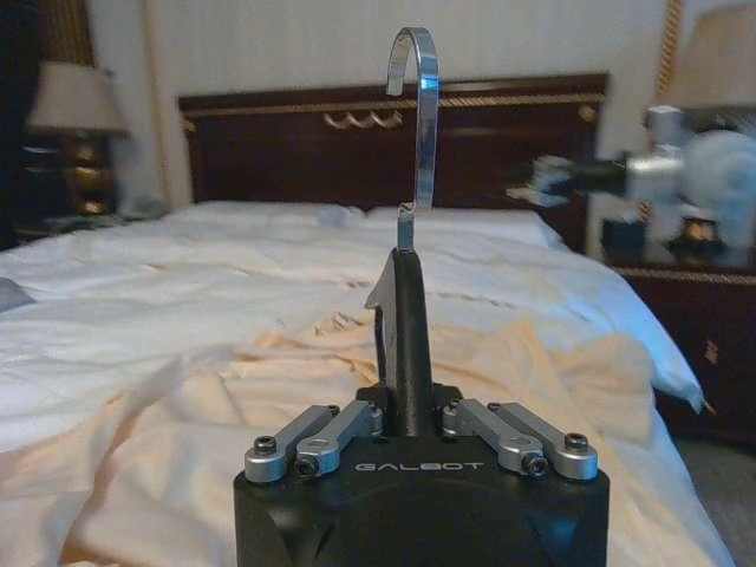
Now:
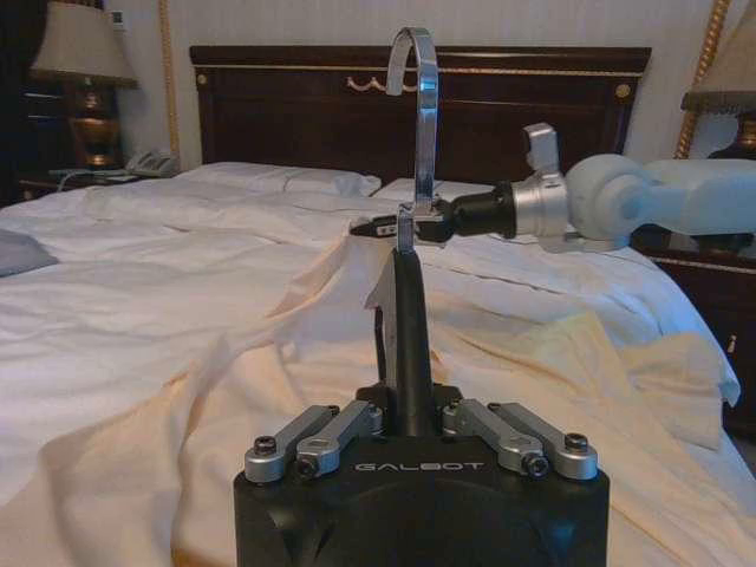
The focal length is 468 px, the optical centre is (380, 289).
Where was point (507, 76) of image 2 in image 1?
[476, 106]
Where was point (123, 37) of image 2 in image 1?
[115, 91]
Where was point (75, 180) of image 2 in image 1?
[68, 227]
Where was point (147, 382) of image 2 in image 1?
[93, 404]
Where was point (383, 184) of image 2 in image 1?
[364, 215]
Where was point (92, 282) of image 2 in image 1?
[61, 318]
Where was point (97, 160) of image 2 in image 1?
[89, 206]
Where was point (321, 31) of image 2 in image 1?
[300, 75]
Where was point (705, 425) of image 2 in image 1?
[634, 422]
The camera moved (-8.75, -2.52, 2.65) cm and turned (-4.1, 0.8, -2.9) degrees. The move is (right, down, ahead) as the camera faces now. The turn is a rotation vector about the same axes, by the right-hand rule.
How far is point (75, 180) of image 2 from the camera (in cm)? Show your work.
In image 1: (68, 227)
Lens distortion: small
Corrected for the turn = (68, 227) rotated by (4.1, -0.8, 2.9) degrees = (59, 175)
Disparity in x = 59 - 75 = -16 px
Pixels from centre = 59 - 380 = -321 px
Depth = (focal length · move right - pixels from centre · move ahead) / disparity = (468 · (-8.75) - (-321) · 2.65) / (-16) = (-4095 - (-850.65)) / (-16) = -3244.35 / (-16) = 202.8 cm
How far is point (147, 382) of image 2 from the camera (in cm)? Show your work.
In image 1: (93, 404)
Lens distortion: small
Corrected for the turn = (93, 404) rotated by (4.1, -0.8, 2.9) degrees = (83, 355)
Disparity in x = 83 - 147 = -64 px
Pixels from centre = 83 - 380 = -297 px
Depth = (focal length · move right - pixels from centre · move ahead) / disparity = (468 · (-8.75) - (-297) · 2.65) / (-64) = (-4095 - (-787.05)) / (-64) = -3307.95 / (-64) = 51.7 cm
